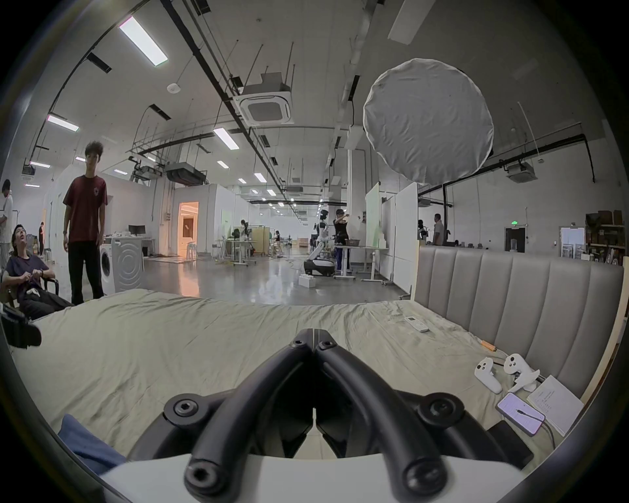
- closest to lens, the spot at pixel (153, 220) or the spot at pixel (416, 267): the spot at pixel (416, 267)
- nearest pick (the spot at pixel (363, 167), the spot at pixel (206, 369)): the spot at pixel (206, 369)
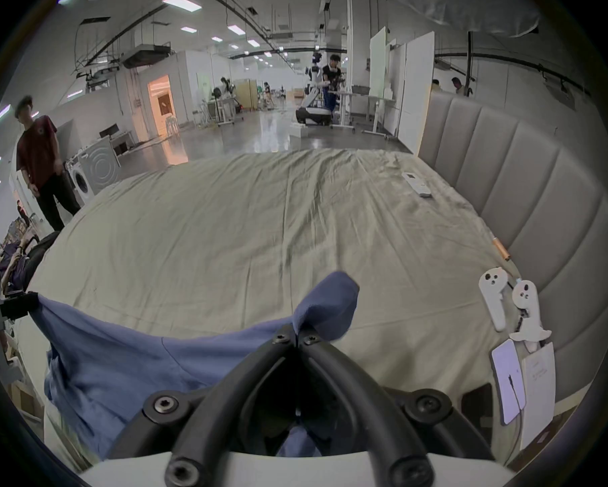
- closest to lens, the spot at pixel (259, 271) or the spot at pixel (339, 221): the spot at pixel (259, 271)
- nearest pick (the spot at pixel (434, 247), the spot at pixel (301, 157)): the spot at pixel (434, 247)
